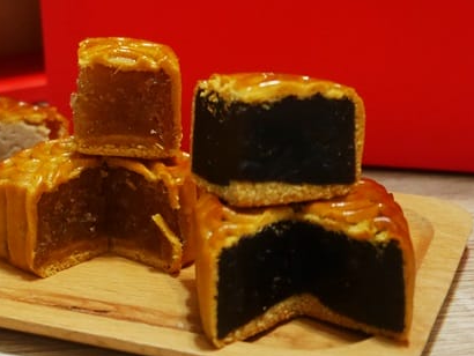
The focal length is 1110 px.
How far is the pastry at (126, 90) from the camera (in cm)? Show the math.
Endpoints: (125, 37), (125, 157)
True size ≈ 4.6 cm
Size in pixels = 157 - 37 = 120 px
Distance = focal length · true size / size in pixels = 1110 · 4.6 / 120 = 42.5 cm
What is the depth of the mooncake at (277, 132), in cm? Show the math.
Endpoints: (191, 137), (365, 137)
True size ≈ 5.9 cm
Size in pixels = 365 - 191 = 174 px
Distance = focal length · true size / size in pixels = 1110 · 5.9 / 174 = 37.6 cm
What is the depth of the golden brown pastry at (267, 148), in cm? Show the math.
Endpoints: (191, 137), (365, 137)
True size ≈ 5.9 cm
Size in pixels = 365 - 191 = 174 px
Distance = focal length · true size / size in pixels = 1110 · 5.9 / 174 = 37.6 cm
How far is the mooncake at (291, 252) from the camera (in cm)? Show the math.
Endpoints: (194, 262), (416, 263)
True size ≈ 7.3 cm
Size in pixels = √((416 - 194)² + (263 - 262)²) = 222 px
Distance = focal length · true size / size in pixels = 1110 · 7.3 / 222 = 36.5 cm
